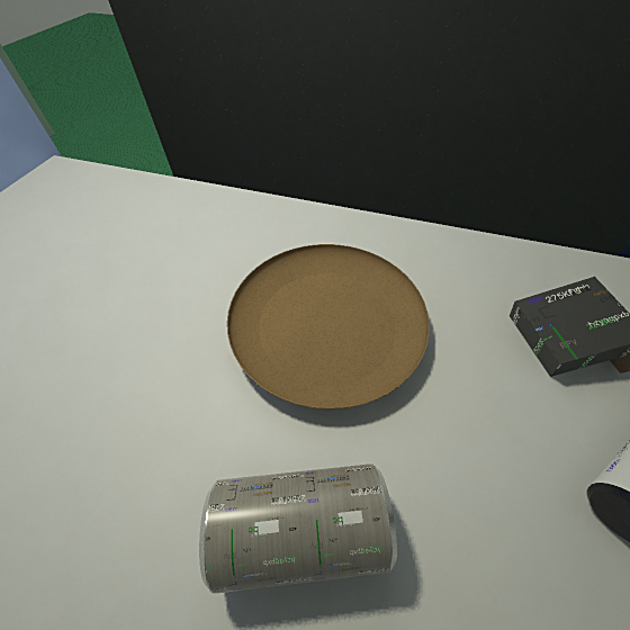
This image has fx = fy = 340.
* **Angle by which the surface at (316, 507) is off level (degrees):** 8
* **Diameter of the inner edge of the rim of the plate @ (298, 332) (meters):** 0.209
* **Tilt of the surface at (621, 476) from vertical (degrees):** 34
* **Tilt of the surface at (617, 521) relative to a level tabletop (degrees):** 90
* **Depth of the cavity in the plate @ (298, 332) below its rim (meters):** 0.022
